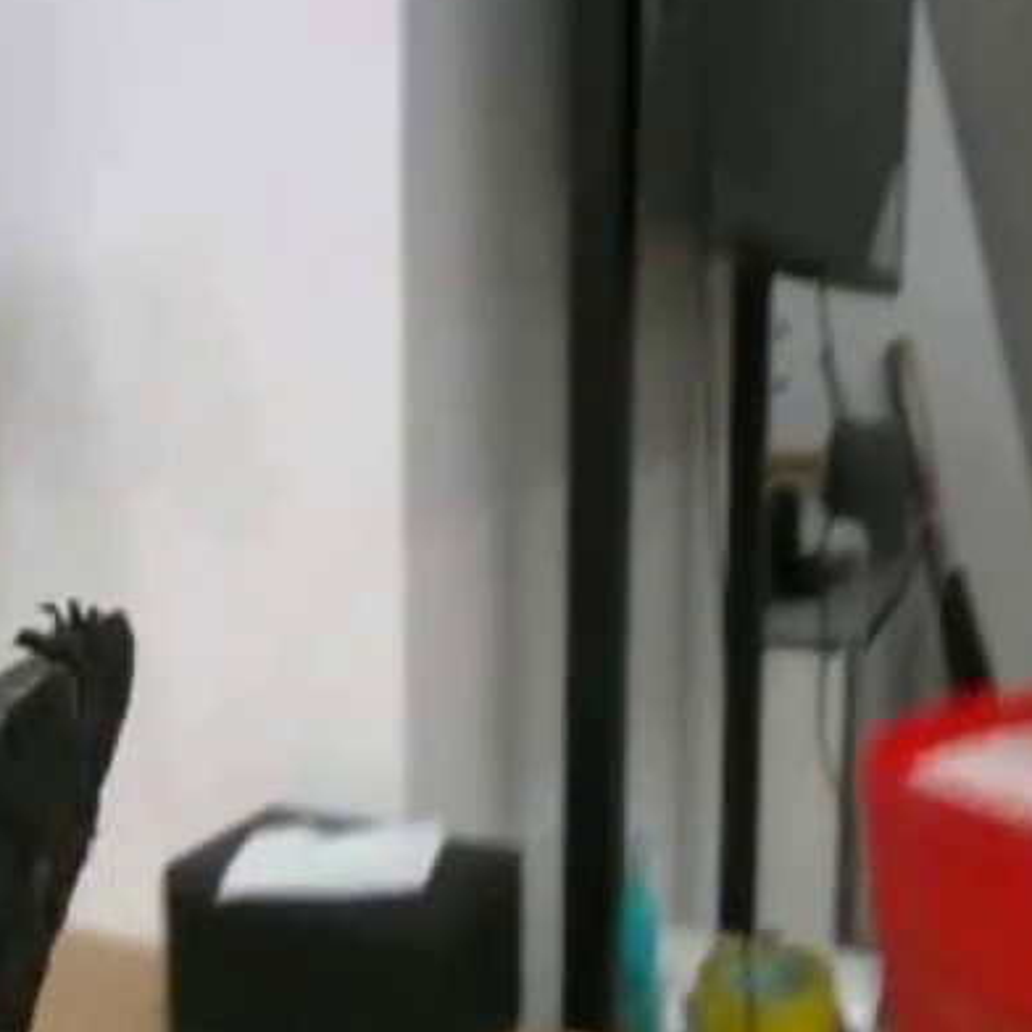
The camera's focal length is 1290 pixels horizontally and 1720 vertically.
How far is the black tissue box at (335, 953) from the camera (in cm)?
82.1
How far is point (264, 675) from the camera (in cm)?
93.6
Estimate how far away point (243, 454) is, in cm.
92.1
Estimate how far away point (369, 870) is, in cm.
79.0
